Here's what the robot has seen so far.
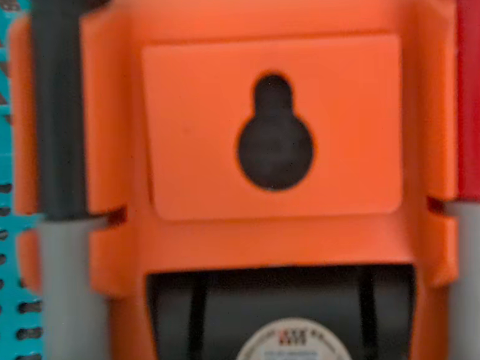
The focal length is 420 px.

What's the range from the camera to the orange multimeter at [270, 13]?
about 0.061m
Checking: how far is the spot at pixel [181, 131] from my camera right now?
about 0.064m
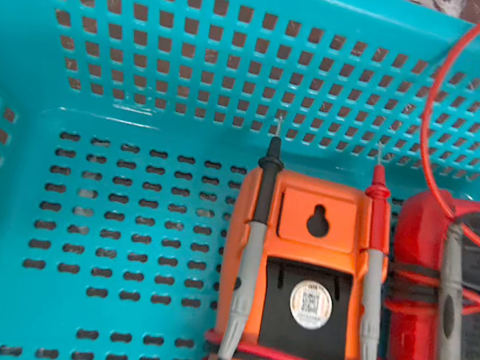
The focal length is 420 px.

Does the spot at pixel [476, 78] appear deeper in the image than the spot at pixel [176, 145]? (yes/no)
no
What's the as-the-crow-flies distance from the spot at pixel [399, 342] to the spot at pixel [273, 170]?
about 0.104m
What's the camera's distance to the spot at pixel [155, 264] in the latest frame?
about 0.225m
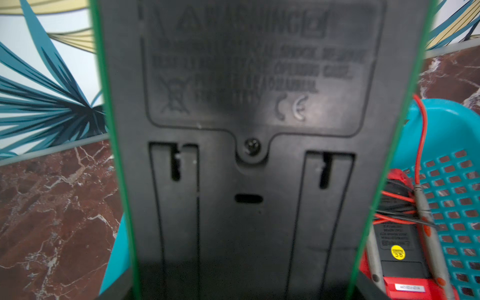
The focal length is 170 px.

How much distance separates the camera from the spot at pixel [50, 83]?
about 0.266m
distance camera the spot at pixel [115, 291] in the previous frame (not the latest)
about 0.219m
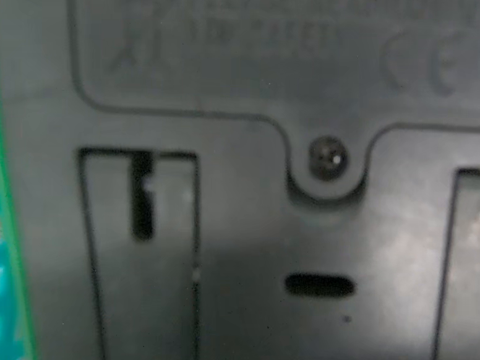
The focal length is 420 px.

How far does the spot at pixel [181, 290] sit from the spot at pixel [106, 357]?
about 0.014m
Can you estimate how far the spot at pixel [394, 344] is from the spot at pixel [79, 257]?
about 0.043m
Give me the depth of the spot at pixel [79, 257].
about 0.058m
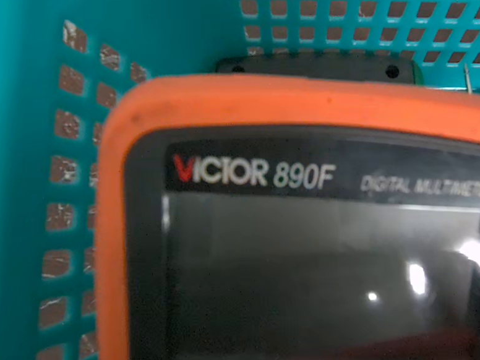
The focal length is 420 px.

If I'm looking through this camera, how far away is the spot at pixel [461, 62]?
about 0.164m
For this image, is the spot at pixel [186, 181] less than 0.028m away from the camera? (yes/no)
no
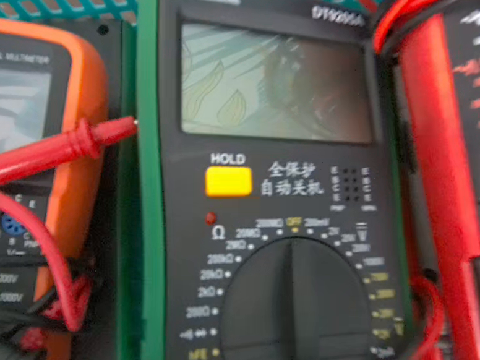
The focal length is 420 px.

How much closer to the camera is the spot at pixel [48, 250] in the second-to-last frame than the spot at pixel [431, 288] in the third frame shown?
0.055m
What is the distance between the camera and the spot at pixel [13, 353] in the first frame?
about 0.171m
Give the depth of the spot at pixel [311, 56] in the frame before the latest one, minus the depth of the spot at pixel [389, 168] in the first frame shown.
0.103m
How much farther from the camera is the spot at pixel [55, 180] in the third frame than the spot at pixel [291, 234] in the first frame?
0.254m
